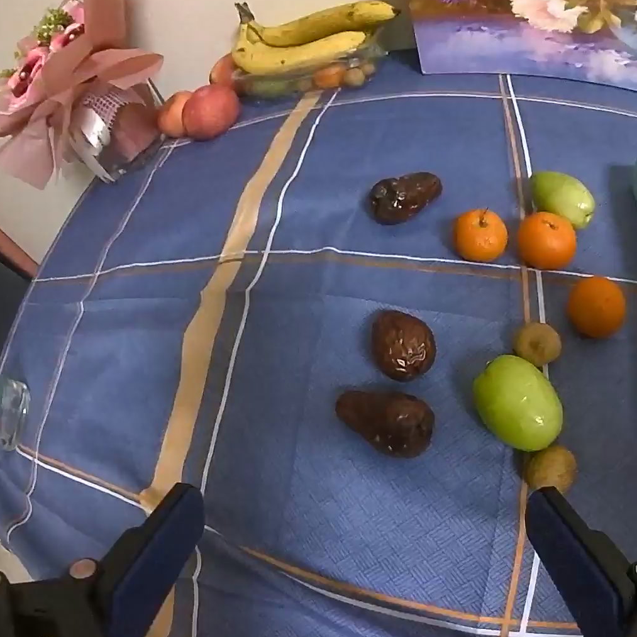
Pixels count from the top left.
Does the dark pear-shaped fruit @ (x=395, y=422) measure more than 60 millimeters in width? no
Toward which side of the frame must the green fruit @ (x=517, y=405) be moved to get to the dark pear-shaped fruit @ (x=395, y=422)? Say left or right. left
